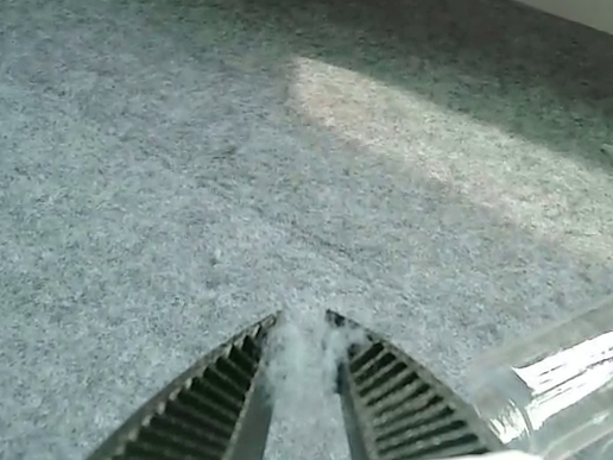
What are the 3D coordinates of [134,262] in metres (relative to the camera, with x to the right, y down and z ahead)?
(-0.078, 0.015, 0.246)

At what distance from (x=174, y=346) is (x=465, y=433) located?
15.2 centimetres

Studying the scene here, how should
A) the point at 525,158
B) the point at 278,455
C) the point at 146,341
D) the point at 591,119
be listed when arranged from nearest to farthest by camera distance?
the point at 278,455
the point at 146,341
the point at 525,158
the point at 591,119

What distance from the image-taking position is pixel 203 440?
0.092 m

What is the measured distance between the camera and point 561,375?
216 mm

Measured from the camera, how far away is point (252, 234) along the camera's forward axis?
25.9 centimetres

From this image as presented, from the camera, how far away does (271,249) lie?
25.4 centimetres

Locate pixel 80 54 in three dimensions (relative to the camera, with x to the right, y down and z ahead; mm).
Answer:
(-144, -112, 350)

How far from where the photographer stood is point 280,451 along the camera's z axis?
194mm

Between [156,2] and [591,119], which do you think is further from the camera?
[156,2]

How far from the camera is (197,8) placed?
39.4 centimetres

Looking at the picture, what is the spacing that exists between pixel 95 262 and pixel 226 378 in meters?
0.158

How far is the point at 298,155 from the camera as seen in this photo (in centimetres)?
29.7

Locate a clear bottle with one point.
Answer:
(582, 365)

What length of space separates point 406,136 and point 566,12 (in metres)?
0.209

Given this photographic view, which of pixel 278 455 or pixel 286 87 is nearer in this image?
pixel 278 455

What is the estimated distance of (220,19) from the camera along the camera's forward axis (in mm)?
385

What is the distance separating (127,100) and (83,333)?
15.6 centimetres
